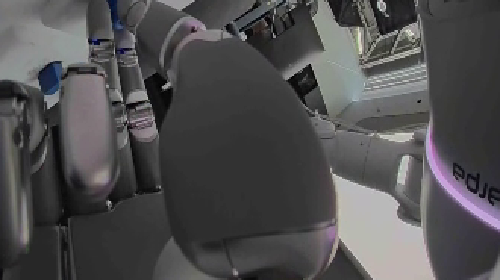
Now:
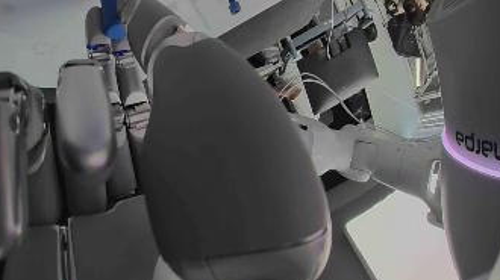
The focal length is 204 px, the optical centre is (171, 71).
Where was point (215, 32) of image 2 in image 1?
hidden
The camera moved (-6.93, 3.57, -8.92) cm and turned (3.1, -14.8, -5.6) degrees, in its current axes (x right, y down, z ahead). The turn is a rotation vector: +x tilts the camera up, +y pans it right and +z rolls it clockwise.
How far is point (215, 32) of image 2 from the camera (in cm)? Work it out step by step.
In image 1: hidden, so can't triangulate
Depth ≈ 32.8 cm
